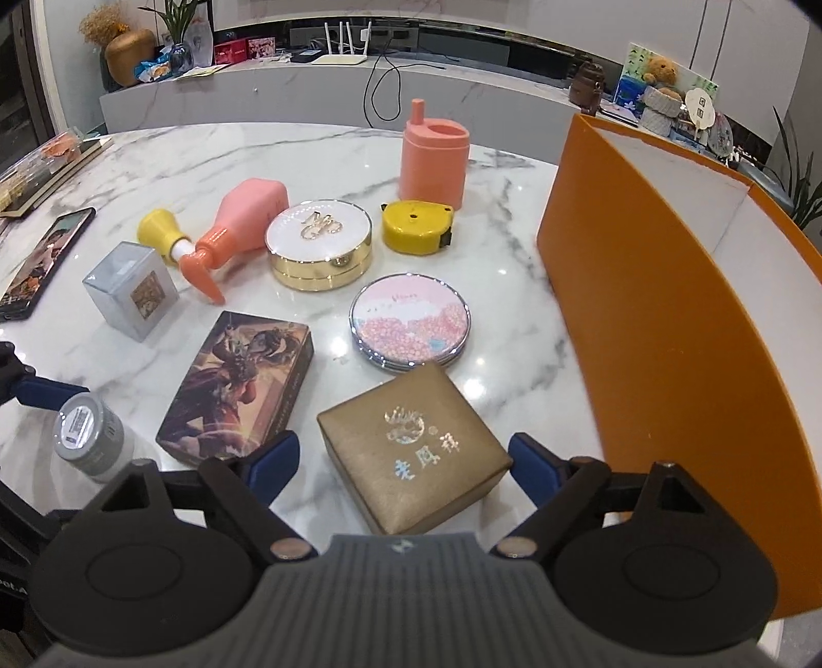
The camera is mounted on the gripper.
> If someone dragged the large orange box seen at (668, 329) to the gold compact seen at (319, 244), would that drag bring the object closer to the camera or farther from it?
Farther
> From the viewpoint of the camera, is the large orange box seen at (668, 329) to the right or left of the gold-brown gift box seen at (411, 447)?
Right
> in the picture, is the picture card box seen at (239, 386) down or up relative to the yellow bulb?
Down
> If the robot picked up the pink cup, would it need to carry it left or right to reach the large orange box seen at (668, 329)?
Right
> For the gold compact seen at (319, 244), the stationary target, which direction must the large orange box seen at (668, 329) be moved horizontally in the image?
Left
